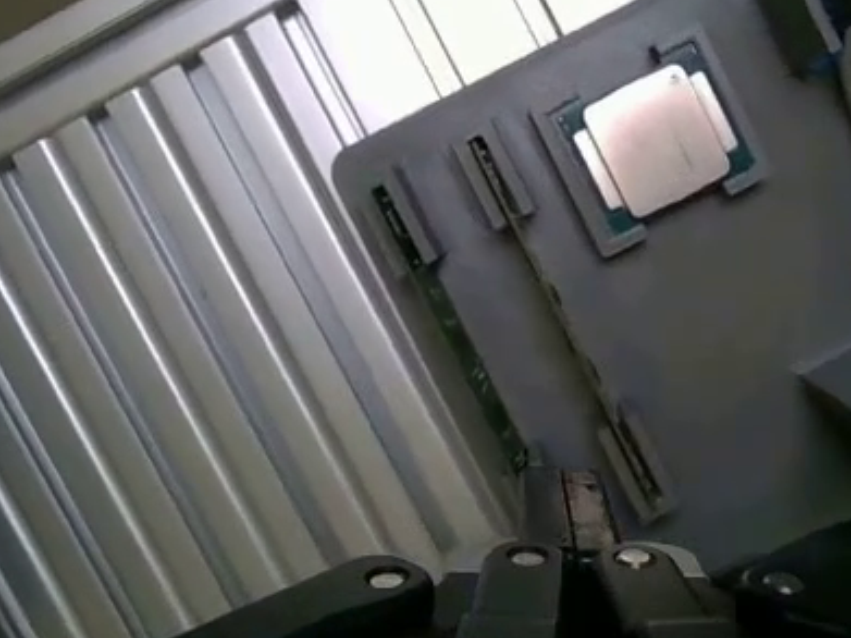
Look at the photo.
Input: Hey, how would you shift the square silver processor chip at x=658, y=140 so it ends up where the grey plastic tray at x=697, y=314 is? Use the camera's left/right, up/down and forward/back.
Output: Right 1.7 cm, down 5.9 cm, forward 1.6 cm.
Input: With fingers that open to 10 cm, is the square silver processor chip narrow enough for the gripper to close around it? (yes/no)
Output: Yes.
